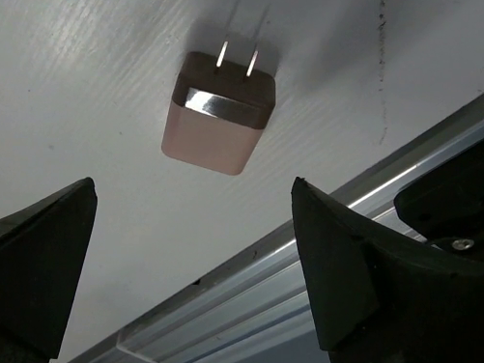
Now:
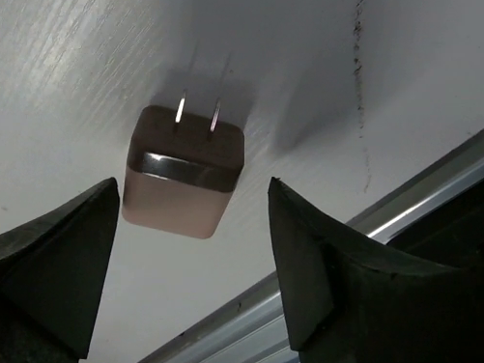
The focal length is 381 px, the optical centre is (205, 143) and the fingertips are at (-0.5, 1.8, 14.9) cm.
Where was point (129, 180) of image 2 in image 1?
[173, 114]
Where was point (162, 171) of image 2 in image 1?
[203, 106]
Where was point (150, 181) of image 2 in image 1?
[191, 116]
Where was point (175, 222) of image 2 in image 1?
[209, 157]
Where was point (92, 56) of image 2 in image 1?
[145, 3]
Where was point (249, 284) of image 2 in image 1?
[267, 231]
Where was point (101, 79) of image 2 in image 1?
[151, 25]
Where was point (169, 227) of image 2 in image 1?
[203, 161]
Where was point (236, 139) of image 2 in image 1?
[268, 84]
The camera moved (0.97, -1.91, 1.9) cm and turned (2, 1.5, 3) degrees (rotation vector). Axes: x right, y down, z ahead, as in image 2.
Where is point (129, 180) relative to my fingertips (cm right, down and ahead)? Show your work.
Same point in image 1: (173, 114)
Lens distortion: small
Without the rotation = (173, 114) rotated by (-2, -1.5, -3) degrees = (162, 129)
Parallax in y = 129 - 180 = -51 px
Pixels from centre = 129 - 143 = -14 px
Depth = (focal length * move down - pixels from centre * move ahead) / parallax = (381 * (-1.91) - (-14) * 1.9) / (-51) = (-727.71 - (-26.6)) / (-51) = -701.11 / (-51) = 13.7 cm
Right of the camera = (x - centre x) * depth / focal length = (129 - 205) * 13.7 / 381 = -2.7 cm
Down from the camera = (y - centre y) * depth / focal length = (180 - 143) * 13.7 / 381 = 1.3 cm
Offset = (right, down, depth) - fingertips = (-2.7, 1.3, 13.7) - (-0.5, 1.8, 14.9) = (-2.2, -0.5, -1.2) cm
Would the fingertips close on that exact spot? maybe
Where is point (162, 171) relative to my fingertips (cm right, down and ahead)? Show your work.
Same point in image 1: (203, 106)
Lens distortion: small
Without the rotation = (203, 106) rotated by (-2, -1.5, -3) degrees = (191, 120)
Parallax in y = 120 - 171 = -51 px
Pixels from centre = 120 - 143 = -23 px
Depth = (focal length * move down - pixels from centre * move ahead) / parallax = (381 * (-1.91) - (-23) * 1.9) / (-51) = (-727.71 - (-43.7)) / (-51) = -684.01 / (-51) = 13.4 cm
Right of the camera = (x - centre x) * depth / focal length = (162 - 205) * 13.4 / 381 = -1.5 cm
Down from the camera = (y - centre y) * depth / focal length = (171 - 143) * 13.4 / 381 = 1.0 cm
Offset = (right, down, depth) - fingertips = (-1.5, 1.0, 13.4) - (-0.5, 1.8, 14.9) = (-1.0, -0.8, -1.5) cm
Would the fingertips close on that exact spot? maybe
